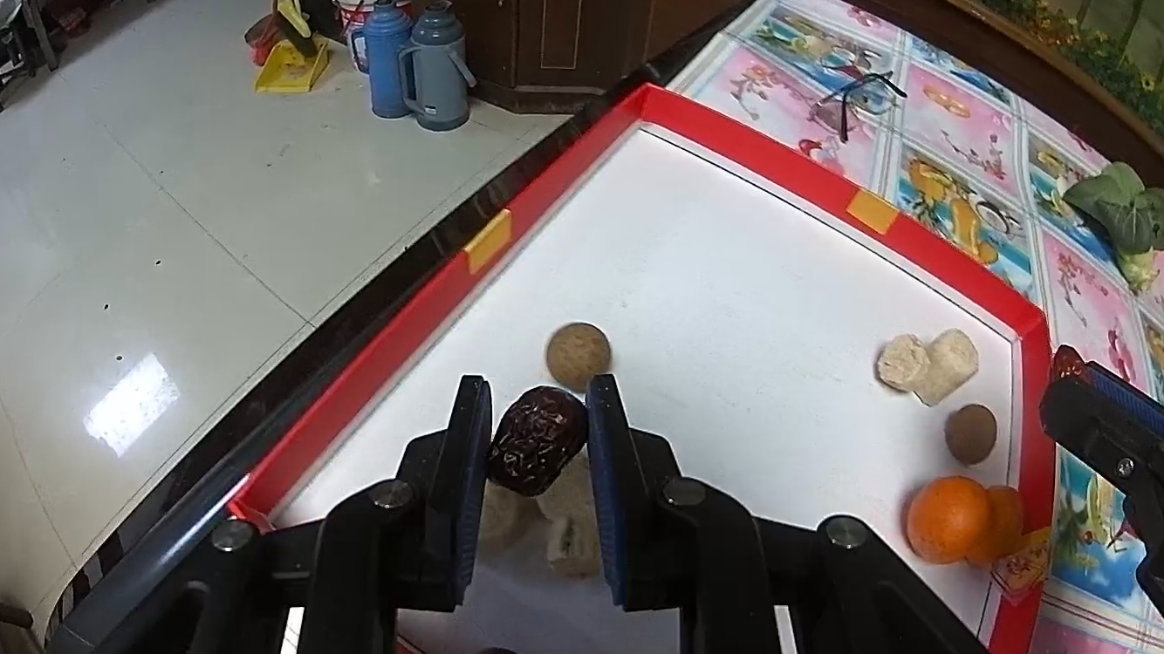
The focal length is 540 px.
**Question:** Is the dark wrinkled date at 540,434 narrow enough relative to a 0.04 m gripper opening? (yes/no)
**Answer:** yes

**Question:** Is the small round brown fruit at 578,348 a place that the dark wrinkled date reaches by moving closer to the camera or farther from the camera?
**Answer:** farther

